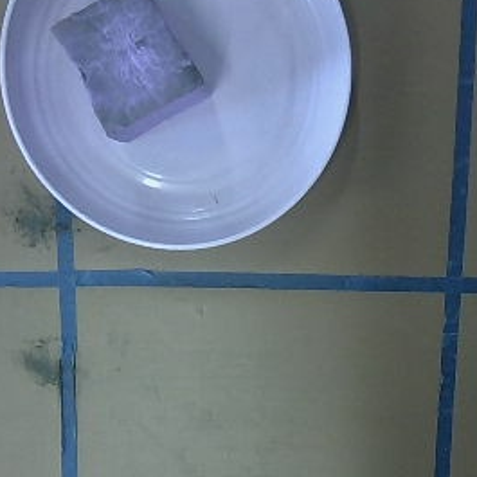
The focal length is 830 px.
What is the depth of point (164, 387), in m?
0.531
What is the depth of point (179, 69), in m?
0.436
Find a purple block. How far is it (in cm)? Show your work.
Position in the image: (141, 76)
Edge pixels: (87, 84), (173, 36)
Span in the image = √((173 − 87)² + (84 − 36)²) = 98 px
Physical span ≈ 5.2 cm
Depth = focal length × physical span ÷ span in the image = 830 × 5.2 ÷ 98 = 44.0 cm
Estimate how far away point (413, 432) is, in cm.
53.8
